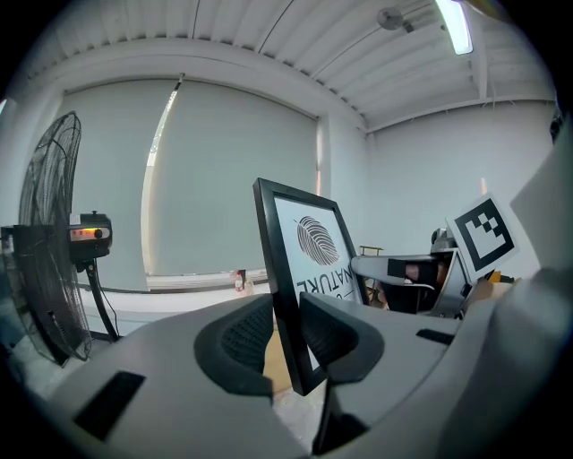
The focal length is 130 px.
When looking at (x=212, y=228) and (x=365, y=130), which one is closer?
(x=212, y=228)

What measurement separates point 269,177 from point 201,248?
108.3 centimetres

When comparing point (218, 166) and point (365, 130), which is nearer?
point (218, 166)

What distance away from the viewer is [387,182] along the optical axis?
2.139 metres

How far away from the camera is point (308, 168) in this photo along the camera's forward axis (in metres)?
1.831

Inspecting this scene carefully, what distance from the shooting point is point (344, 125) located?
75.41 inches

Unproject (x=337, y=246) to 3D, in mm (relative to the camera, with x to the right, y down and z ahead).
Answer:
(60, 22, 160)

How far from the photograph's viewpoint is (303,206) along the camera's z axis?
15.1 cm

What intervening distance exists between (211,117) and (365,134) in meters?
2.858

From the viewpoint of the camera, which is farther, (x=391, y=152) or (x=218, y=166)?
(x=391, y=152)

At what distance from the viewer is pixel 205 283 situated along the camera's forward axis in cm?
133.7

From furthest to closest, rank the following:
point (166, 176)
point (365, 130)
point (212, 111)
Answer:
1. point (365, 130)
2. point (212, 111)
3. point (166, 176)

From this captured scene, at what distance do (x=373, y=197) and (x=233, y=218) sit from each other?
2.495 metres

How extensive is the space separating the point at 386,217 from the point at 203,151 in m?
2.924

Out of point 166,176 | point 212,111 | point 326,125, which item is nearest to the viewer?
point 166,176

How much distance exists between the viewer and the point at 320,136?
1.868 meters

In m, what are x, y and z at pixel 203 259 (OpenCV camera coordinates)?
(-0.839, 0.308, 1.197)

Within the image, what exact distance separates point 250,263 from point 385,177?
2.739 m

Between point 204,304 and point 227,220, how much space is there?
0.854 m

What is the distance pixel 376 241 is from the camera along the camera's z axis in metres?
2.315

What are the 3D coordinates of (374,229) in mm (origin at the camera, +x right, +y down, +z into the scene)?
(1656, 9, 2339)

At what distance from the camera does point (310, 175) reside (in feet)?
6.074

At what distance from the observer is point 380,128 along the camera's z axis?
79.77 inches
